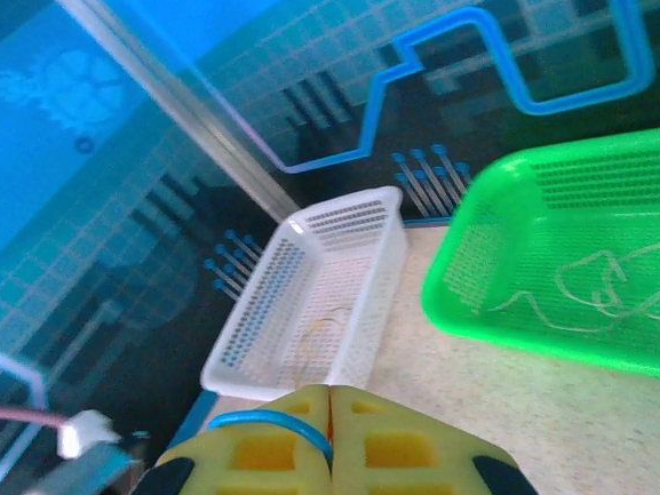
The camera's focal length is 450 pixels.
pixel column 509, row 394 camera distance (millimeters): 478
pixel column 176, row 329 or pixel column 252, row 70 farther away: pixel column 176, row 329
front-most of pixel column 418, row 89, pixel column 46, row 393: pixel column 418, row 89
pixel column 142, row 114 distance to camera (millimeters): 776
pixel column 92, row 250 distance to camera (millimeters): 720
true distance pixel column 418, row 89 to pixel column 509, row 394 (millimeters): 379
